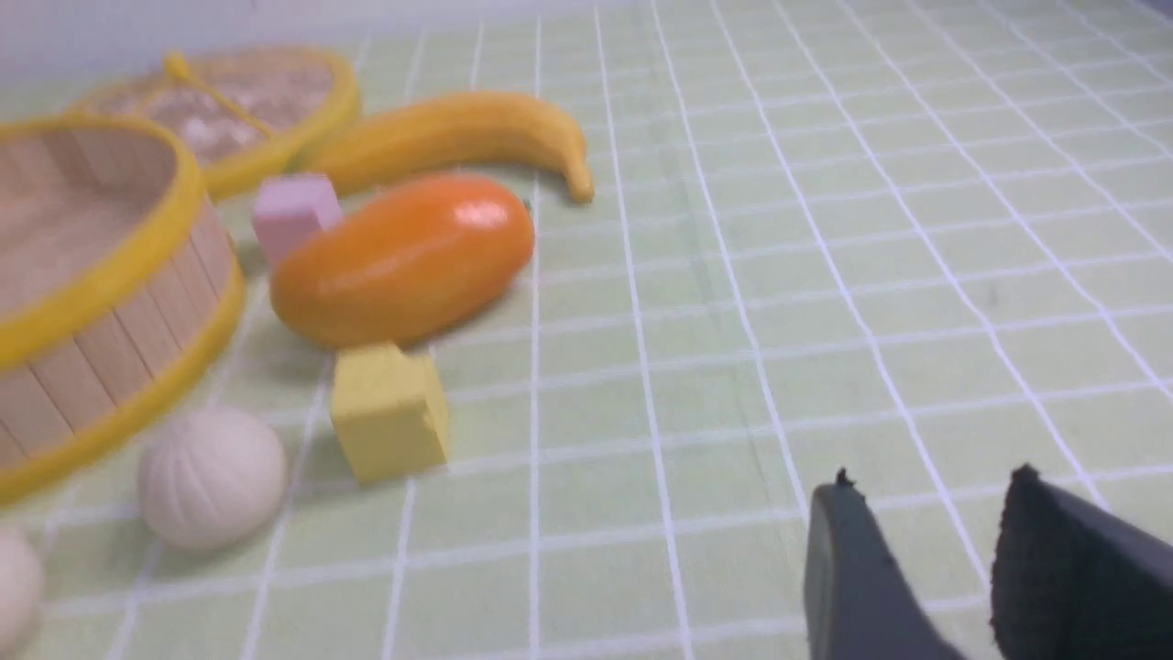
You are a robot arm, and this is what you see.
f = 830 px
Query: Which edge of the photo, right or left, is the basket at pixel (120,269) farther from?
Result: right
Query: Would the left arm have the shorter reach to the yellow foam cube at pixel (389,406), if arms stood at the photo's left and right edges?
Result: yes
